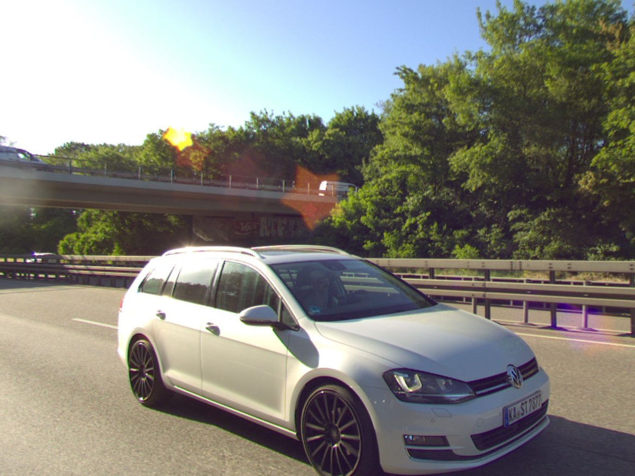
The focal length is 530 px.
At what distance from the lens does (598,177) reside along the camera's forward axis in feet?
77.6

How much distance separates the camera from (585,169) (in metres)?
25.0

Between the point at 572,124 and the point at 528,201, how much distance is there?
22.4 ft

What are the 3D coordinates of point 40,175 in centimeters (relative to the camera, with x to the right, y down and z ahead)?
(-1688, -372, 3483)

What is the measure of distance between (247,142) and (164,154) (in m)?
9.02

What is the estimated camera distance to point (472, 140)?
1223 inches

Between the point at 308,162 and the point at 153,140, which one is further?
the point at 308,162

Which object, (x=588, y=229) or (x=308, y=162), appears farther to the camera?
(x=308, y=162)

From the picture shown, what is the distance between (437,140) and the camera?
106 feet

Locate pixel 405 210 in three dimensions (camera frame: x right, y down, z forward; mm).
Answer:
(5736, -1790, 34335)

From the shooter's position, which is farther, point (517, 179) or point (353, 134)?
point (353, 134)

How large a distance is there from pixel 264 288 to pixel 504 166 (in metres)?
23.9

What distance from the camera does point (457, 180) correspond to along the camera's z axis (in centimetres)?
3501

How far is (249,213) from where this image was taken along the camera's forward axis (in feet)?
151

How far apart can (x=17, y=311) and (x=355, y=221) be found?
81.0 ft

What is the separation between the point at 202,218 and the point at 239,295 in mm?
51752

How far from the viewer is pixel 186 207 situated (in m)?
41.8

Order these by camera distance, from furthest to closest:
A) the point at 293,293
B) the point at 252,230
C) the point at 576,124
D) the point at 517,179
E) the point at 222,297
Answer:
the point at 252,230 > the point at 517,179 > the point at 576,124 > the point at 222,297 > the point at 293,293

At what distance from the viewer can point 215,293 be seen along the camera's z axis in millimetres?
6613

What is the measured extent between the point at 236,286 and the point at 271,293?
39cm

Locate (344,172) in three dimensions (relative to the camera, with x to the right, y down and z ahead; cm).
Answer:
(350, -809, 6732)

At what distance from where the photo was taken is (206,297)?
6557mm

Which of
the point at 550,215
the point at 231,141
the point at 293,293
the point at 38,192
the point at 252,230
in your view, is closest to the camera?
the point at 293,293
